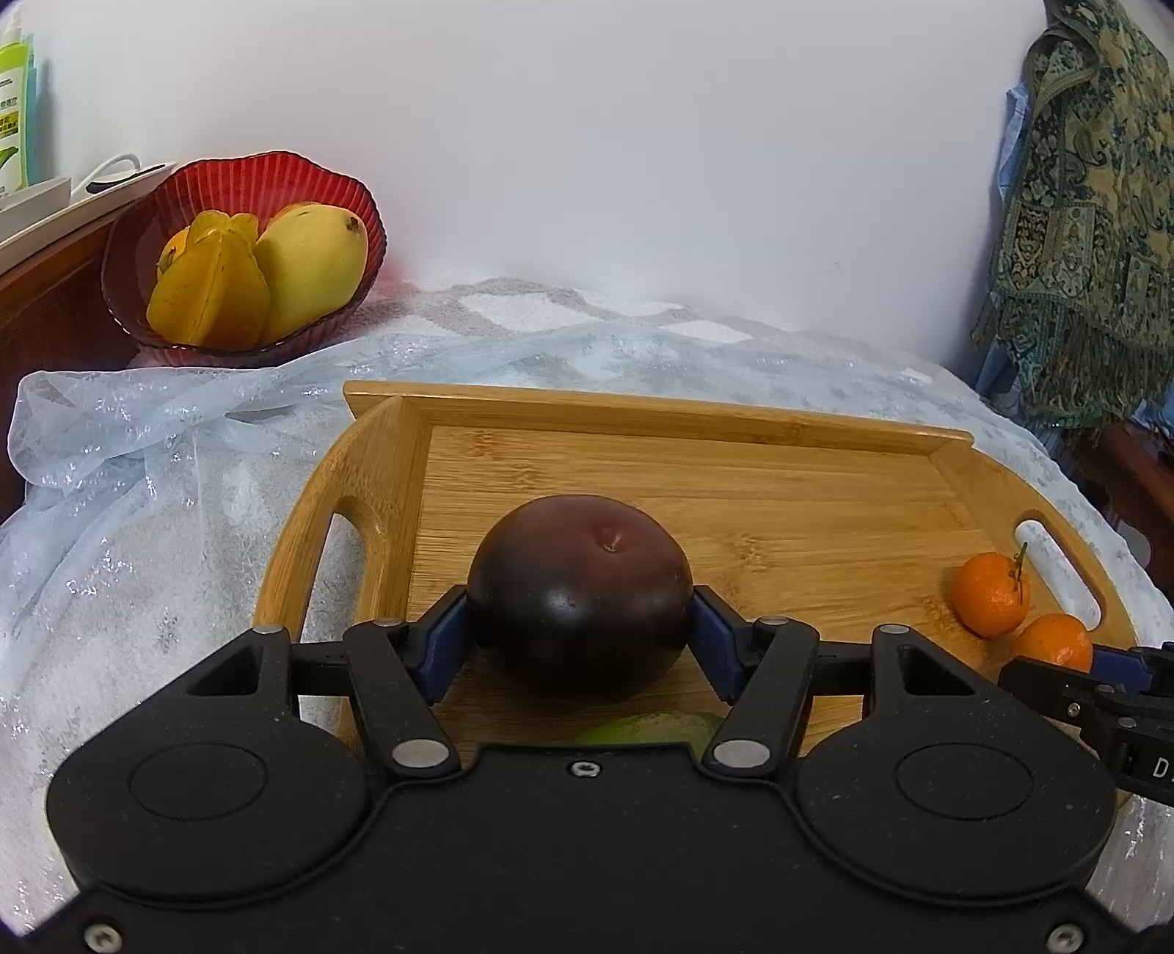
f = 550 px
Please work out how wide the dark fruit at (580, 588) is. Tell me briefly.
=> I'd estimate 5.6 centimeters.
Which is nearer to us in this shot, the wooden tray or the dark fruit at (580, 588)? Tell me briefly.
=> The dark fruit.
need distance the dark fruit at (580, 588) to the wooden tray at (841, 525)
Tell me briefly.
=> They're about 16.8 centimeters apart.
